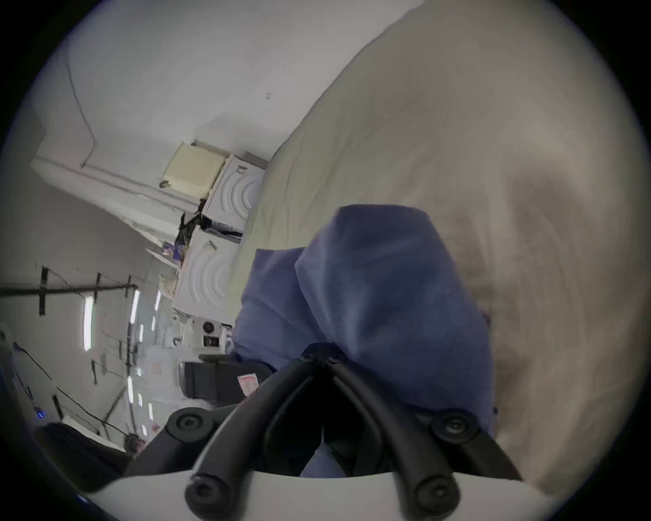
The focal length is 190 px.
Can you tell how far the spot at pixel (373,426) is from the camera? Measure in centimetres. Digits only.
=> 4.6
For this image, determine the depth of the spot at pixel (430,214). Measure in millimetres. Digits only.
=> 101
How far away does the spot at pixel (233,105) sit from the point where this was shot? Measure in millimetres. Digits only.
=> 916
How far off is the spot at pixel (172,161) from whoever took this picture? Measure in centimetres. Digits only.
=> 110.0
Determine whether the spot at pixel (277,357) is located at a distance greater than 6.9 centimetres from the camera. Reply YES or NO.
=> YES
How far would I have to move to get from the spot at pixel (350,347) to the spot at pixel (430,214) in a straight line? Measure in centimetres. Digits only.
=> 8.7
